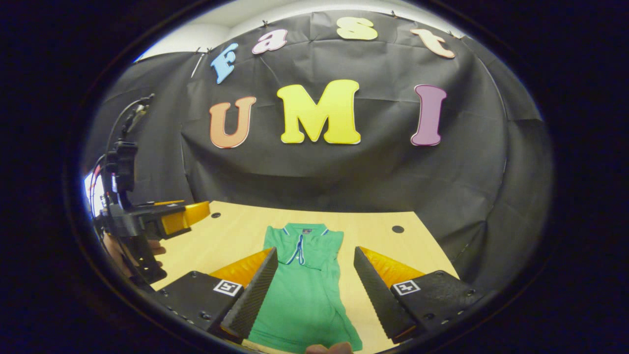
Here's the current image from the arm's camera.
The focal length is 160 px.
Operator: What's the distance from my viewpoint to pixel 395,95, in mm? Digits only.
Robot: 480
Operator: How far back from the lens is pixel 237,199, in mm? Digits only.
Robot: 872
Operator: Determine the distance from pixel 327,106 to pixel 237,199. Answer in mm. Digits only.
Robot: 767
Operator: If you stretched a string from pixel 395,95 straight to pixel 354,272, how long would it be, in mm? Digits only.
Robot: 731
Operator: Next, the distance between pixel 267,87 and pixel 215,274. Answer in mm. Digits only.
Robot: 813
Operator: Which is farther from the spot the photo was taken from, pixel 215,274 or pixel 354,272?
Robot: pixel 354,272
